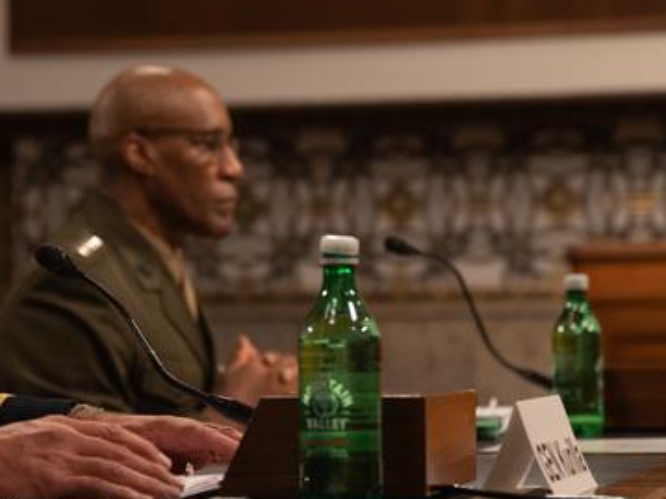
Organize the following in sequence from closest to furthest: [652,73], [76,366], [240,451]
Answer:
[240,451] → [76,366] → [652,73]

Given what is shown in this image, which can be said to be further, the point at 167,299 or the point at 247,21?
the point at 247,21

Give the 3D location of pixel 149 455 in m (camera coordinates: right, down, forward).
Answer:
(-0.16, 0.18, 3.50)

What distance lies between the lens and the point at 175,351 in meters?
7.41

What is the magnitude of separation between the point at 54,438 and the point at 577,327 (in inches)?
95.4

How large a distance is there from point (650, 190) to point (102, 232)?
16.2ft

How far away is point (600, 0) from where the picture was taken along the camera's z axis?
12015 millimetres

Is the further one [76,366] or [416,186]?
[416,186]

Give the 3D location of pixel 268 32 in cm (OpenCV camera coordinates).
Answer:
(-20, -68, 1250)

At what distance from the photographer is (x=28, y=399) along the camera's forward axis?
14.4 ft

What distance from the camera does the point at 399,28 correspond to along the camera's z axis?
486 inches

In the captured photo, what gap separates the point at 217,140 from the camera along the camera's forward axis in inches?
323

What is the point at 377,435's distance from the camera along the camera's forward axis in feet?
11.0

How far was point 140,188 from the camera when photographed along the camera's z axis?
8.09m

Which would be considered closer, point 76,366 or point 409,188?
point 76,366

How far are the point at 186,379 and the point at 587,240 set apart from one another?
530 centimetres

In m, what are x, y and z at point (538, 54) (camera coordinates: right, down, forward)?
(0.62, -0.59, 12.07)

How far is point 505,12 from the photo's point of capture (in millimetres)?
12175

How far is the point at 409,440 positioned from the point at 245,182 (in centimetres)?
958

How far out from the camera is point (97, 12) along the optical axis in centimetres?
1276

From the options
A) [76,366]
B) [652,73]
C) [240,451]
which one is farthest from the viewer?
[652,73]

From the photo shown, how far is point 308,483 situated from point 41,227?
9.88 m
